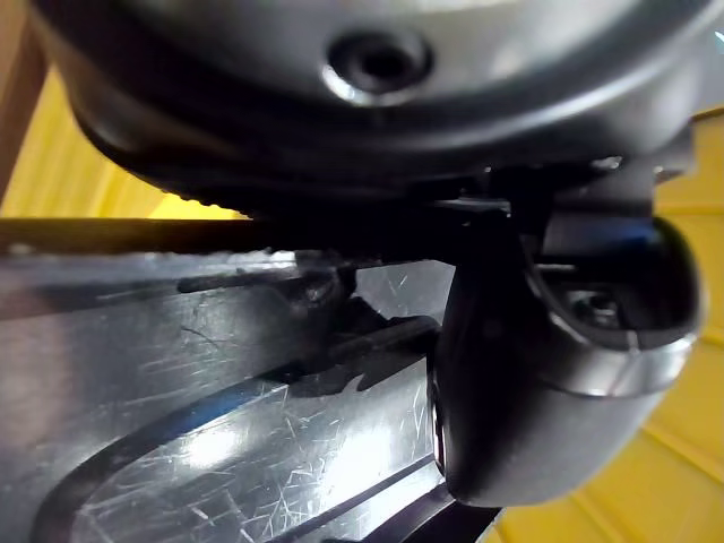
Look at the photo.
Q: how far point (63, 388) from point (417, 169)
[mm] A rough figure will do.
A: 71 millimeters.
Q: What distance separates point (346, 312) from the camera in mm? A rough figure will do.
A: 86 millimeters.
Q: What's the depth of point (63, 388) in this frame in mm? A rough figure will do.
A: 59 millimeters.
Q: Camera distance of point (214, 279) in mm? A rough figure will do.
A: 66 millimeters.
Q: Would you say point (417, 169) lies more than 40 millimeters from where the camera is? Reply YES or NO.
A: YES.
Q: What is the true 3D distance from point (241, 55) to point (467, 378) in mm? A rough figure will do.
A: 66 millimeters.
